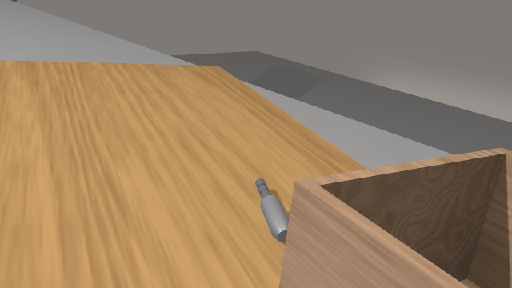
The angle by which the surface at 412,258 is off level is 1 degree.
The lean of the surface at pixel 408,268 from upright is 1 degree.
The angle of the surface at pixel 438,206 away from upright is 0 degrees.
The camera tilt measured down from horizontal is 20 degrees.
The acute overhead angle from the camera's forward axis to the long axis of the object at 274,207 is 13 degrees.
